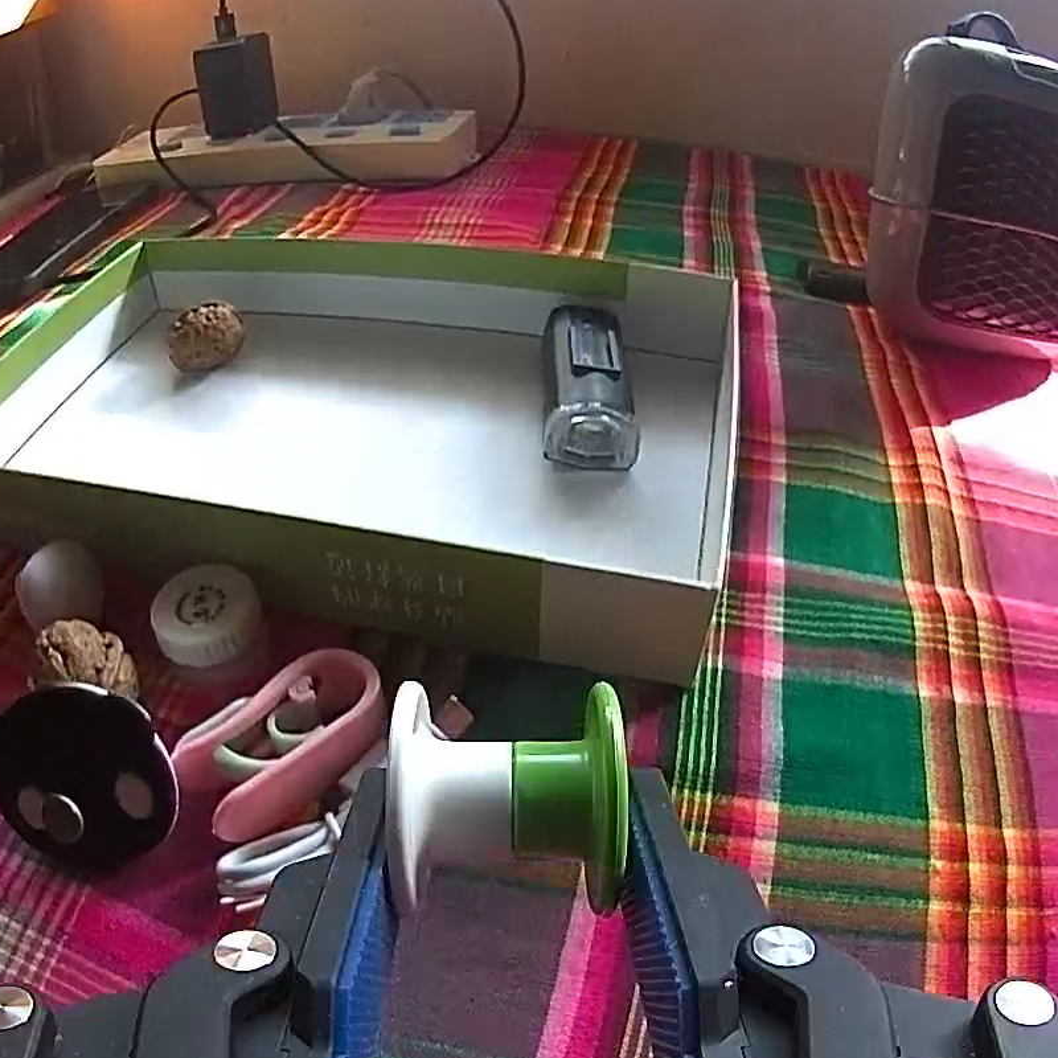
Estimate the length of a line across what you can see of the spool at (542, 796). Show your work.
True size ≈ 2.9 cm
Edge pixels: (388, 798), (627, 795)
Size in pixels = √((627 − 388)² + (798 − 795)²) = 239 px
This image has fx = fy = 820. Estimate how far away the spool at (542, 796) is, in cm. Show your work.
Distance = focal length × true size ÷ size in pixels = 820 × 2.9 ÷ 239 = 9.9 cm
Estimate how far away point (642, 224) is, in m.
0.378
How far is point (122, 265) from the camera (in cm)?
28.6
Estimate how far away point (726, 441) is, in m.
0.201
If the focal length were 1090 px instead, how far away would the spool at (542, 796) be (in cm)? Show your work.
Distance = focal length × true size ÷ size in pixels = 1090 × 2.9 ÷ 239 = 13.2 cm
